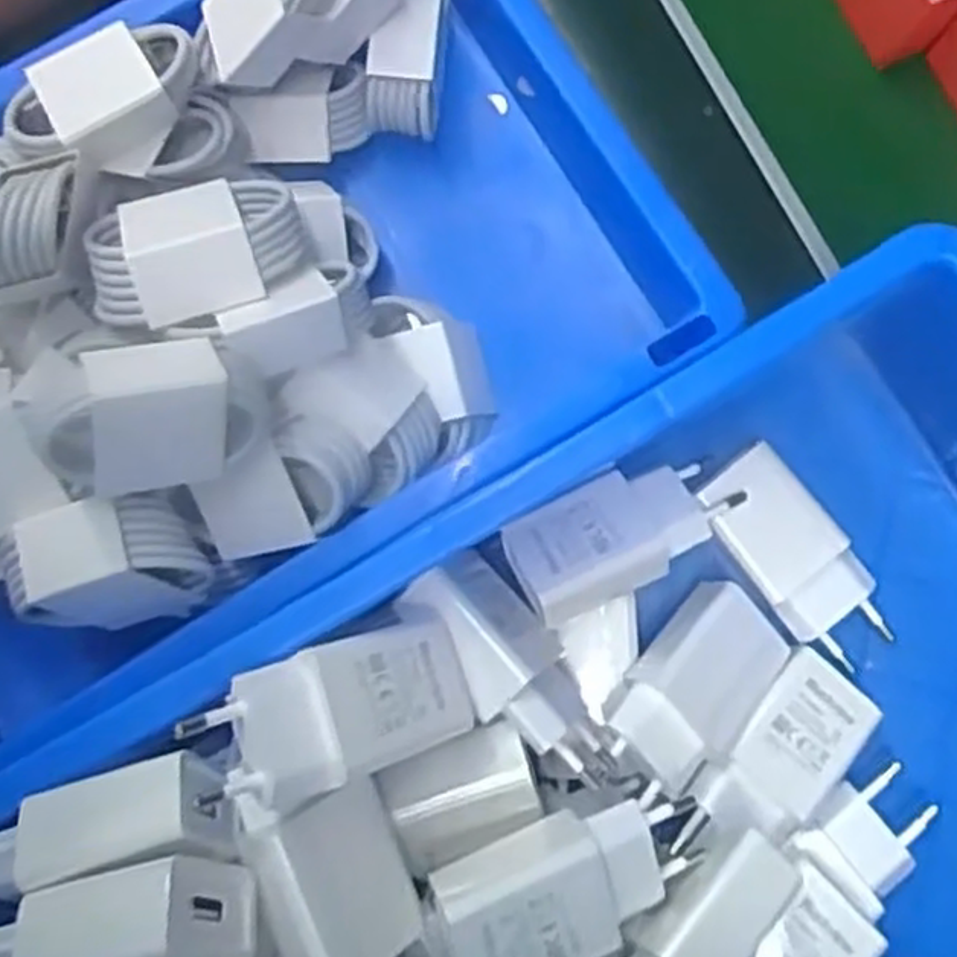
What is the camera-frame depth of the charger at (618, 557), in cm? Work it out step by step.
Opposite edges: (518, 586), (693, 494)
Real span across the view: about 6.8 cm
Apparent span = sqrt((693 - 518)^2 + (586 - 494)^2) = 198 px
Focal length: about 1030 px
Depth = focal length * real span / apparent span = 1030 * 6.8 / 198 = 35.4 cm
